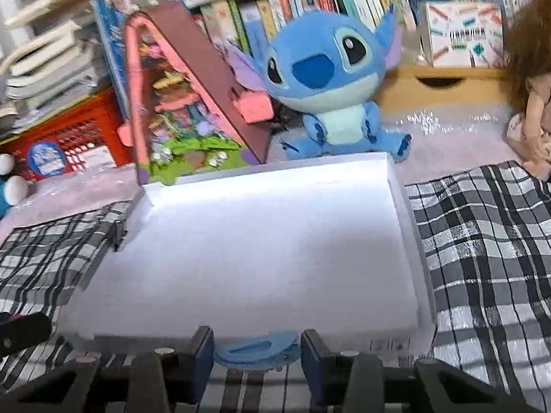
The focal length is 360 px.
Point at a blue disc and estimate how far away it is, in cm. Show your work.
Pixel: (258, 353)
Endpoints: (255, 337), (261, 370)
Apparent span = √((261 - 255)² + (370 - 337)²) = 34 px
Actual span ≈ 1.4 cm
Depth = focal length · actual span / apparent span = 360 · 1.4 / 34 = 14.8 cm
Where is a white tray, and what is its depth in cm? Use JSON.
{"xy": [419, 256], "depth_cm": 25.5}
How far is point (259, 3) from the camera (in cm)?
44.0
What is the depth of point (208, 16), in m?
0.452
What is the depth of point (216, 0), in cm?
43.1
